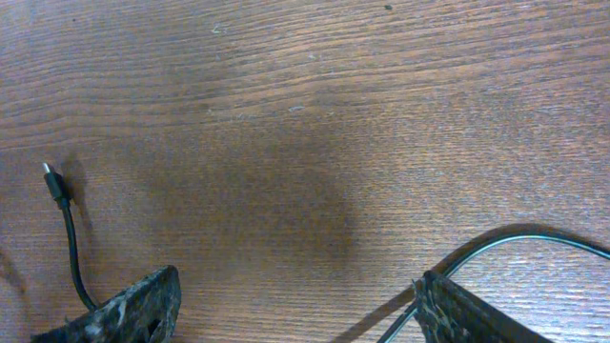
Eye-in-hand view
Q1. Can you see whether the spot at pixel (169, 49) or the spot at pixel (466, 287) is farther from the camera?
A. the spot at pixel (169, 49)
B. the spot at pixel (466, 287)
A1. A. the spot at pixel (169, 49)

Q2. Ranking the spot at pixel (444, 280) and the spot at pixel (16, 126) by distance from the camera, which comes out farther?
A. the spot at pixel (16, 126)
B. the spot at pixel (444, 280)
A2. A. the spot at pixel (16, 126)

Q3. So how far away from us is the spot at pixel (192, 182) in this picture?
A. 9.1 centimetres
B. 16.2 centimetres
A3. B. 16.2 centimetres

